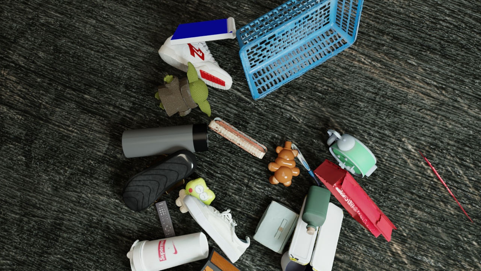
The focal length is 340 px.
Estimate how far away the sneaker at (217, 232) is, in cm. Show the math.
Edges: (186, 195), (240, 256)
Actual size across the view ≈ 23.2 cm
Size in the image = √((240 − 186)² + (256 − 195)²) = 81 px
Distance = focal length × actual size ÷ size in the image = 340 × 23.2 ÷ 81 = 97.4 cm
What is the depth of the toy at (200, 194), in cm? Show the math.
Edges: (181, 211), (212, 190)
Actual size across the view ≈ 11.0 cm
Size in the image = √((212 − 181)² + (211 − 190)²) = 37 px
Distance = focal length × actual size ÷ size in the image = 340 × 11.0 ÷ 37 = 101.1 cm
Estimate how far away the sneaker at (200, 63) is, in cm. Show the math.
Edges: (161, 45), (232, 82)
Actual size across the view ≈ 23.9 cm
Size in the image = √((232 − 161)² + (82 − 45)²) = 80 px
Distance = focal length × actual size ÷ size in the image = 340 × 23.9 ÷ 80 = 101.6 cm
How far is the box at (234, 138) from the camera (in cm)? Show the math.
Edges: (211, 121), (264, 154)
Actual size across the view ≈ 18.6 cm
Size in the image = √((264 − 211)² + (154 − 121)²) = 62 px
Distance = focal length × actual size ÷ size in the image = 340 × 18.6 ÷ 62 = 102.0 cm
